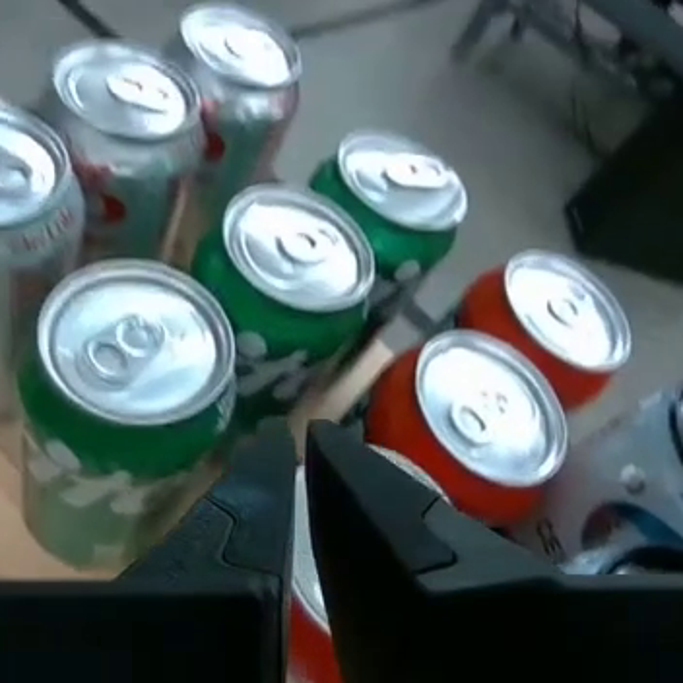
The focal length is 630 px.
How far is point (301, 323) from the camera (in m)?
0.203
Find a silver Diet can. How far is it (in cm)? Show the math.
Pixel: (121, 103)
Edges: (99, 41), (160, 243)
Span in the image = √((160 − 99)² + (243 − 41)²) = 211 px
Physical span ≈ 8.0 cm
Distance from the camera = focal length × physical span ÷ span in the image = 630 × 8.0 ÷ 211 = 23.9 cm
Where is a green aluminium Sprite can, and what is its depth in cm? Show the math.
Pixel: (125, 381)
Edges: (24, 414), (229, 414)
Span in the image = 229 − 24 = 205 px
Physical span ≈ 5.7 cm
Distance from the camera = focal length × physical span ÷ span in the image = 630 × 5.7 ÷ 205 = 17.5 cm
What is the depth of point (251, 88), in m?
0.261
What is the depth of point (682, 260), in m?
2.124
